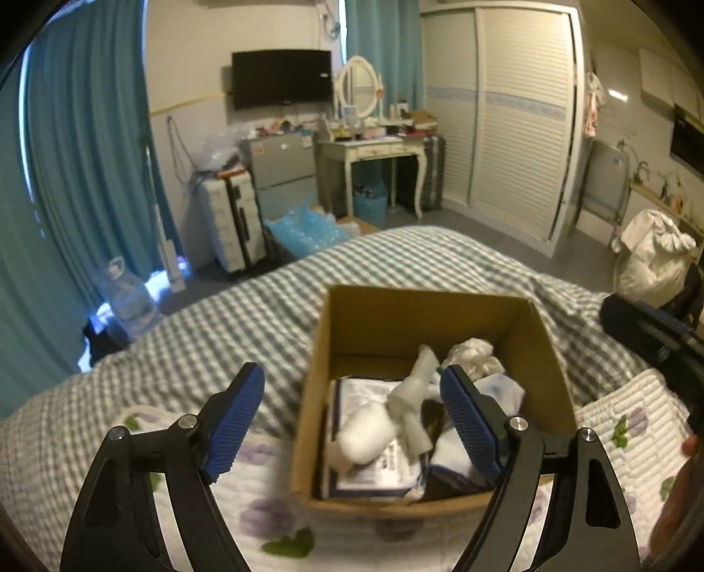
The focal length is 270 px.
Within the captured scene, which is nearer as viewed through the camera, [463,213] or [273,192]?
[273,192]

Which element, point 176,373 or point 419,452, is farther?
point 176,373

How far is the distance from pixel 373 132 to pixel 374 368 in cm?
189.0

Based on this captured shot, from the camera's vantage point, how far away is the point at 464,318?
0.27m

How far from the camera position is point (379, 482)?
0.17m

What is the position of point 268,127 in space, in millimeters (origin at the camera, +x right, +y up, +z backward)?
(-528, 1097, -1471)

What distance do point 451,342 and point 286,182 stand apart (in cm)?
149.2

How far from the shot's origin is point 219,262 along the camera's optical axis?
5.853 feet

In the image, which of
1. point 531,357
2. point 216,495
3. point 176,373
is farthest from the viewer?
point 176,373

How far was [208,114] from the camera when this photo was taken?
49.56 inches

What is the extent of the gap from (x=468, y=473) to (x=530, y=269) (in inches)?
14.54

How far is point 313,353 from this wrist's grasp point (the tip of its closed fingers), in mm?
70

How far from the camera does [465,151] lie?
1.97m

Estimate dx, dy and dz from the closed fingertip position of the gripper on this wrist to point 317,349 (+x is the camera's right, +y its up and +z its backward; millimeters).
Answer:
(-23, -5, -72)

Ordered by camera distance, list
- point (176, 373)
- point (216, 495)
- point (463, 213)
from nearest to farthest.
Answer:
1. point (216, 495)
2. point (176, 373)
3. point (463, 213)

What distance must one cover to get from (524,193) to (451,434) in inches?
85.18

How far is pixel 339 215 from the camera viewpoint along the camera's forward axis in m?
1.97

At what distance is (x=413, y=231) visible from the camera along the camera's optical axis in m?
0.55

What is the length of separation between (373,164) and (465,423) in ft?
7.61

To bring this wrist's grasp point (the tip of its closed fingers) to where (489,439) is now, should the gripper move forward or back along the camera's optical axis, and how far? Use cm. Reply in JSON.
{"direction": "back", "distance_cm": 6.6}

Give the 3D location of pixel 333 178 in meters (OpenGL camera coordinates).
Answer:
(-0.116, 0.855, -1.856)

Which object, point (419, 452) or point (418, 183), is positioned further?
point (418, 183)

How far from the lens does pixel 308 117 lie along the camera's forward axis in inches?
64.80

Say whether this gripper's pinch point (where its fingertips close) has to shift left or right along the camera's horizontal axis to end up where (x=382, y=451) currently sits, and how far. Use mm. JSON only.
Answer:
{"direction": "right", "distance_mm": 25}

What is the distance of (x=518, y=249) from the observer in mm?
1796

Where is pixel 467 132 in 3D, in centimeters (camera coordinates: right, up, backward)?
(101.4, 139.9, -185.2)

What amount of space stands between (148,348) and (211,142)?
1.49m
